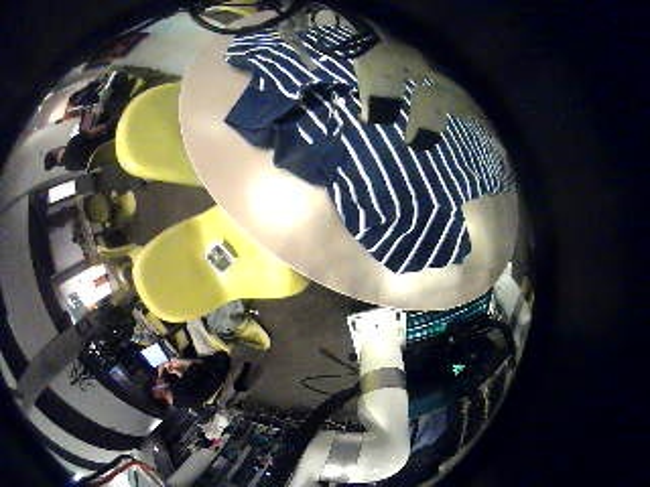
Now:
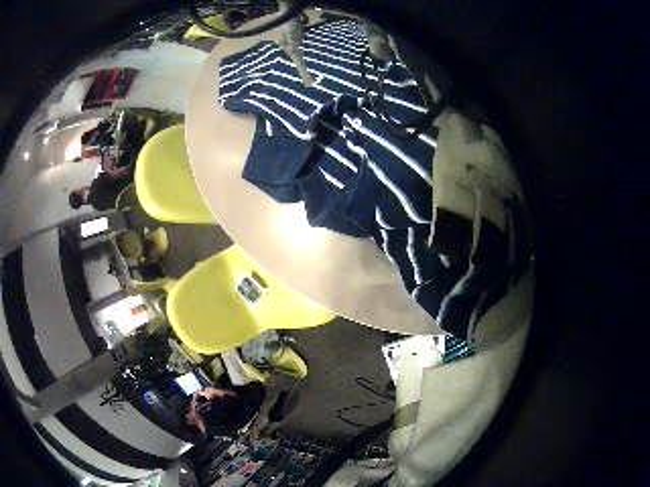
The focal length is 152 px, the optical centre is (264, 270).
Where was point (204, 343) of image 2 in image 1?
[170, 311]
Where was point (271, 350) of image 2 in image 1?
[236, 321]
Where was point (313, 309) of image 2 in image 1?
[281, 281]
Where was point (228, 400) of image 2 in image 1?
[195, 369]
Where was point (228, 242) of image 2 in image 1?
[201, 208]
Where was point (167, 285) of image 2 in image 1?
[132, 252]
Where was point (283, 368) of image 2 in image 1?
[247, 340]
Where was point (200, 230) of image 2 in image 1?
[170, 195]
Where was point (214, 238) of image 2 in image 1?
[185, 204]
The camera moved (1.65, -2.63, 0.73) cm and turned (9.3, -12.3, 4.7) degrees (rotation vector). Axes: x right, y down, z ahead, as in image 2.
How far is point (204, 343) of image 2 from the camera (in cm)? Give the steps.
Match in image 1: (170, 311)
Lens distortion: too large to triangulate
Estimated depth ≈ 64.7 cm
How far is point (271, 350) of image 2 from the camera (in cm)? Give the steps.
Match in image 1: (236, 321)
Lens distortion: small
With the camera's turn undone = (236, 321) rotated by (-9.3, 12.3, -4.7) degrees = (274, 350)
Parallax in x = 274 - 271 = 3 px, too small to triangulate
Estimated depth ≈ 118.8 cm
